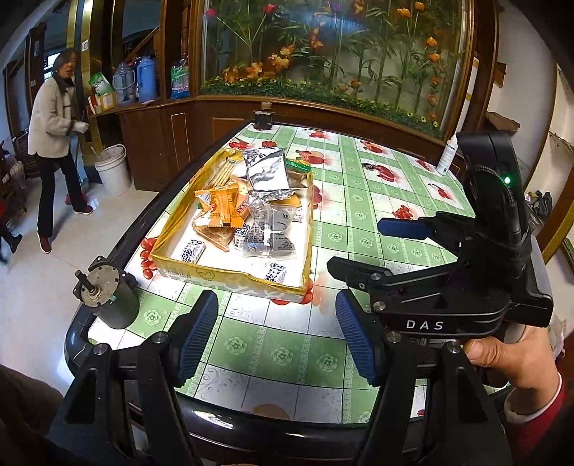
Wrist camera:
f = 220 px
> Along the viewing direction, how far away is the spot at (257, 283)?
22.9 cm.
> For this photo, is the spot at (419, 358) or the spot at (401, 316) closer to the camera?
The spot at (419, 358).
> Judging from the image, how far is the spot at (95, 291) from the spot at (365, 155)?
69.3 cm.
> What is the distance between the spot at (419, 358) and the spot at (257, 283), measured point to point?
18.2 cm.
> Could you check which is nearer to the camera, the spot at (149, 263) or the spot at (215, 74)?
The spot at (149, 263).
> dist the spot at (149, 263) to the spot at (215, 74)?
145.2 cm.
